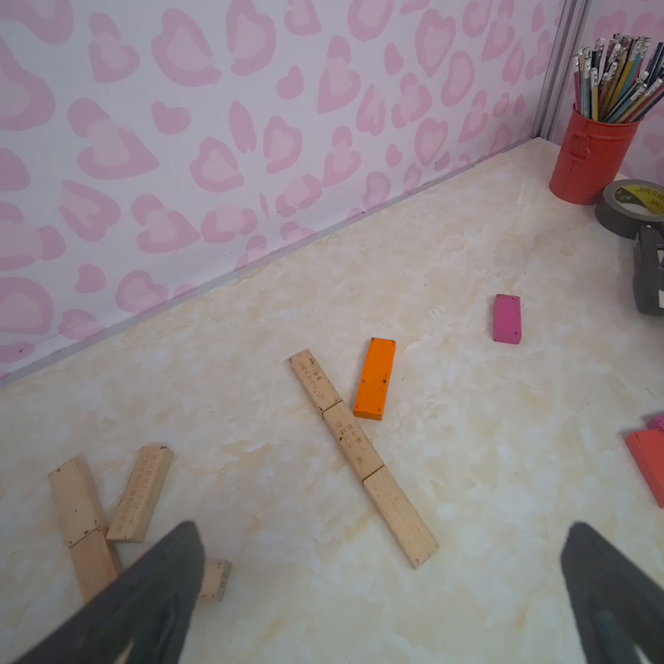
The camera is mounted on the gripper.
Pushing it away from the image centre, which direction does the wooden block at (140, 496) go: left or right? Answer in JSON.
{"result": "left"}
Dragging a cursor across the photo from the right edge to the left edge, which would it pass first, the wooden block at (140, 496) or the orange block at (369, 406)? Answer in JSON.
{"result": "the orange block"}
